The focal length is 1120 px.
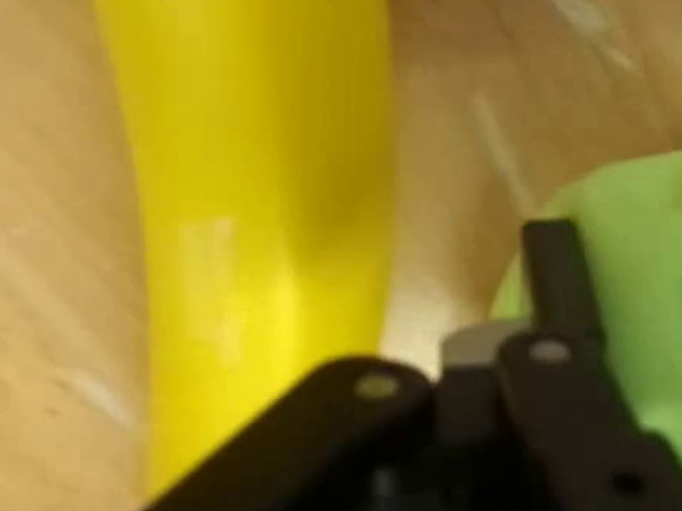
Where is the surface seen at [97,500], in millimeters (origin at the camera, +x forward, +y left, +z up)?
(213, 43, -44)

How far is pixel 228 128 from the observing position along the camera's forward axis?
143 mm

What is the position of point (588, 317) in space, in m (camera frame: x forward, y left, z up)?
(0.139, -0.031, -0.008)

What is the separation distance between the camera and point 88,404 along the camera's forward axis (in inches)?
8.05

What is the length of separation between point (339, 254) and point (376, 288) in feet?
0.038

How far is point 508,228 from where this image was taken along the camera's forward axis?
19.0cm

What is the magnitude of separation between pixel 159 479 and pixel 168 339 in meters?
0.029

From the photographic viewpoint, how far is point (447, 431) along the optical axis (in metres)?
0.125

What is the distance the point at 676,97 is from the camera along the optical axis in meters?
0.179

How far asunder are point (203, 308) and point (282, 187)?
0.86 inches

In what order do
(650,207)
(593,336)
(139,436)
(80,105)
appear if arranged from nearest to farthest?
(593,336), (650,207), (80,105), (139,436)

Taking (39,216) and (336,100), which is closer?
(336,100)

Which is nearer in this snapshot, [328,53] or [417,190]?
[328,53]

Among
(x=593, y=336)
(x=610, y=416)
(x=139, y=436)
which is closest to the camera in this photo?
(x=610, y=416)

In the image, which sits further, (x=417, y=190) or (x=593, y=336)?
(x=417, y=190)

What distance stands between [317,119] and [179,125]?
0.056 ft

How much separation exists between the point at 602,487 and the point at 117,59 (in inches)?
3.43

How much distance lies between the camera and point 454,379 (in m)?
0.133

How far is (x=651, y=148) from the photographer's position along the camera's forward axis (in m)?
0.183

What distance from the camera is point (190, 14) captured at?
0.138 m

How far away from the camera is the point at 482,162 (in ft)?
0.607

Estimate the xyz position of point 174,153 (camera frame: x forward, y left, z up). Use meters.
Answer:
(0.148, 0.021, 0.013)
